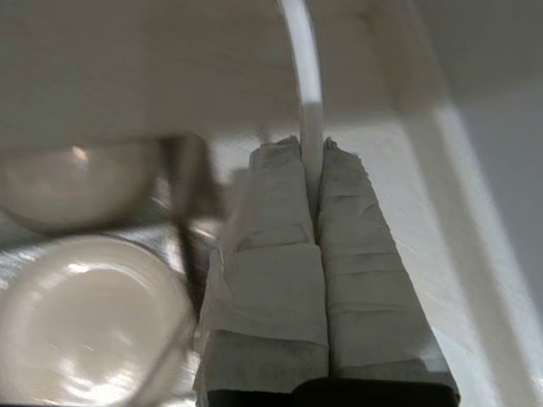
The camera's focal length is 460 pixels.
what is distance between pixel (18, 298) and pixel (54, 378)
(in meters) My estimate is 0.091 m.
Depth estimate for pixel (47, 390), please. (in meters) Looks like 0.450 m.
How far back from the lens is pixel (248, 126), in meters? The depth is 0.354 m.
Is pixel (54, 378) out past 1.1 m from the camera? No.
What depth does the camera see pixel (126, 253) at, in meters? Roughly 0.498 m.
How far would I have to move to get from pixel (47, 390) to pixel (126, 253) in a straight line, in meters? My estimate is 0.151 m.
